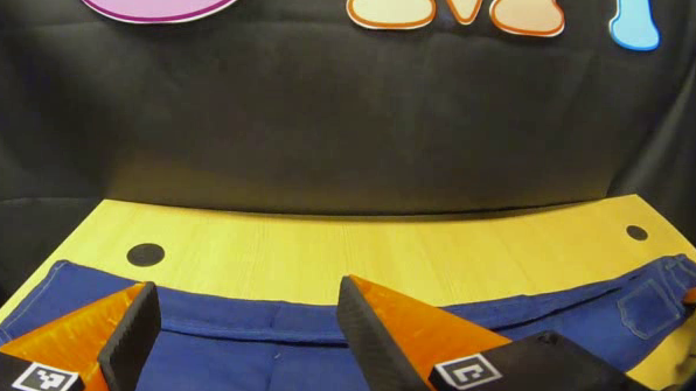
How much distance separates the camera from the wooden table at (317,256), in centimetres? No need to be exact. Its depth is about 52 centimetres.
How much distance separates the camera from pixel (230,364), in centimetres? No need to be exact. Its depth is about 32 centimetres.
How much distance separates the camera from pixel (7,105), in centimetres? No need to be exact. Its depth is about 38 centimetres.
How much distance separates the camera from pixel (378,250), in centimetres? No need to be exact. Its depth is about 55 centimetres.
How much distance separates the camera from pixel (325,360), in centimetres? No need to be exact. Its depth is about 35 centimetres.
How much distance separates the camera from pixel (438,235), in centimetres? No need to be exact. Its depth is about 59 centimetres.
